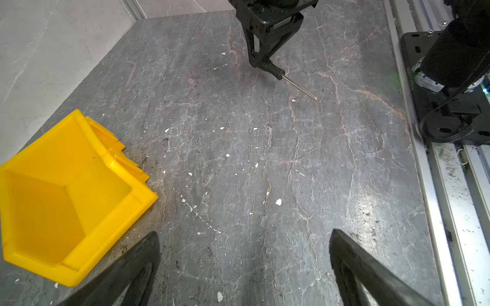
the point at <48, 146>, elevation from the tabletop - 3 in.
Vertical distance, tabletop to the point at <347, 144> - 0 in.
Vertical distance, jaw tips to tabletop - 5 in.
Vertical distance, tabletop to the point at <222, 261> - 0 in.
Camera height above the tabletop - 9 in.
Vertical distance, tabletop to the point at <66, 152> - 2 in.
